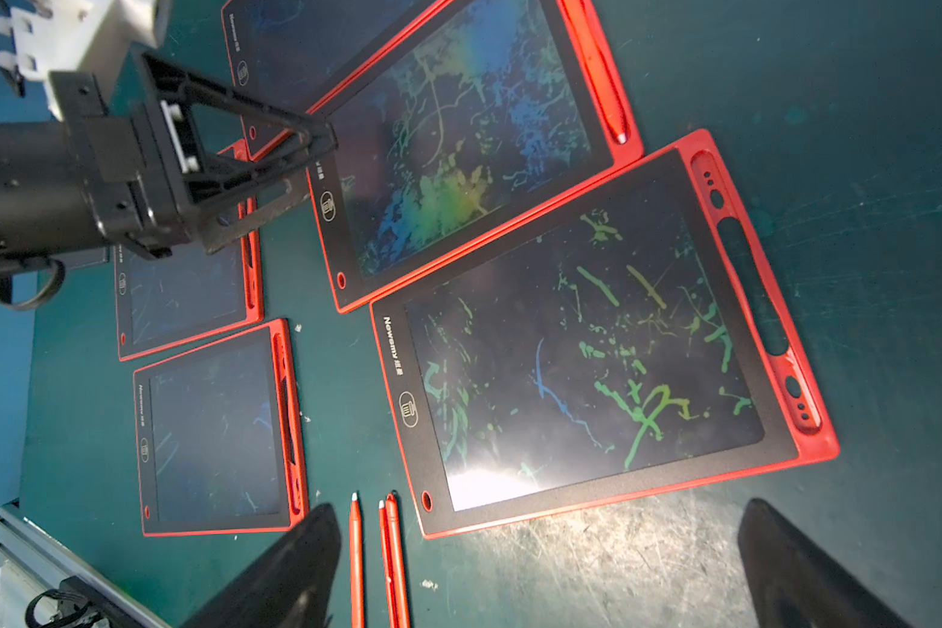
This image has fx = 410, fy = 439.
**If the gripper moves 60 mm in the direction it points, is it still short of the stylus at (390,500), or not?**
Yes.

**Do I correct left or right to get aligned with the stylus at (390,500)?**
From what I can see, left.

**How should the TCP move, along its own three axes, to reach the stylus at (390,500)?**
It's 91 mm left, 136 mm down and 117 mm forward in the gripper's frame.

